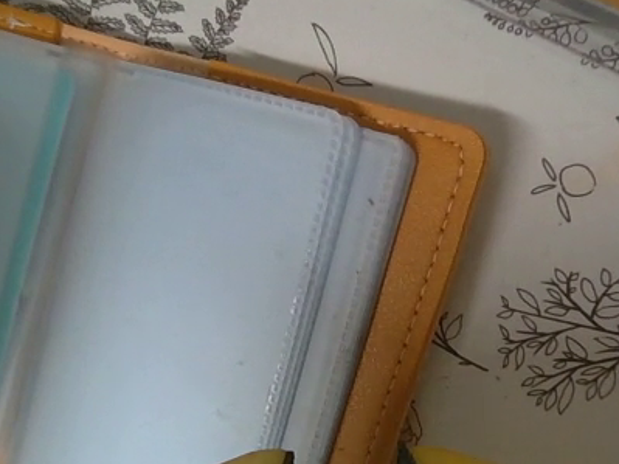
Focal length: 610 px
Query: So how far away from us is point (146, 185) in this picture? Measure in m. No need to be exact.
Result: 0.12m
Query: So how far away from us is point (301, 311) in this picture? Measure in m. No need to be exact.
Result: 0.11m
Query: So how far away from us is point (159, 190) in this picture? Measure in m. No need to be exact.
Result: 0.12m
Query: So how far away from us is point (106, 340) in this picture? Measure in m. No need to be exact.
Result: 0.12m
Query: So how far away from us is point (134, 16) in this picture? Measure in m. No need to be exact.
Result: 0.14m
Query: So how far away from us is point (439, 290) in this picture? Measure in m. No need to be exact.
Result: 0.10m
